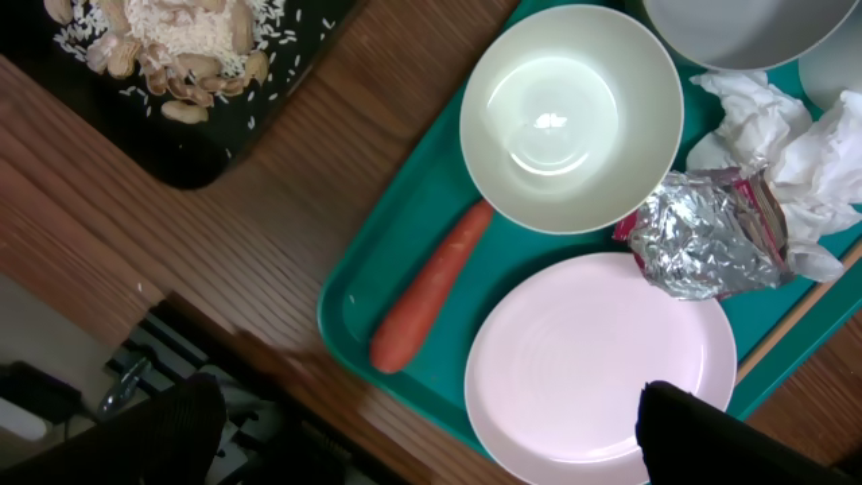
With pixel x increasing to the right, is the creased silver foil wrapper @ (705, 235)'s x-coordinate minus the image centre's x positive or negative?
positive
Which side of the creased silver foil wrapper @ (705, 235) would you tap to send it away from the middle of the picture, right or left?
left
